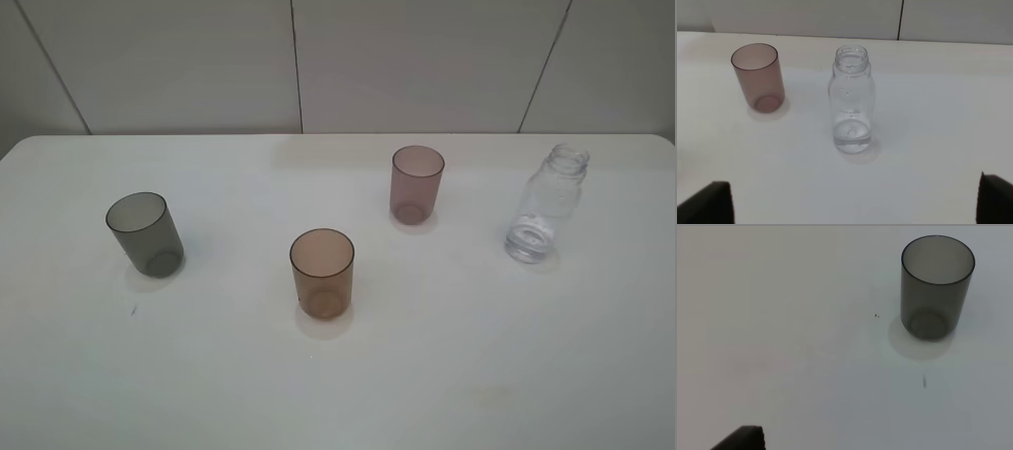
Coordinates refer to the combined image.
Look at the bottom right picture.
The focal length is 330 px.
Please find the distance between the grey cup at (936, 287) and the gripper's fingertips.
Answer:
approx. 25.3 centimetres
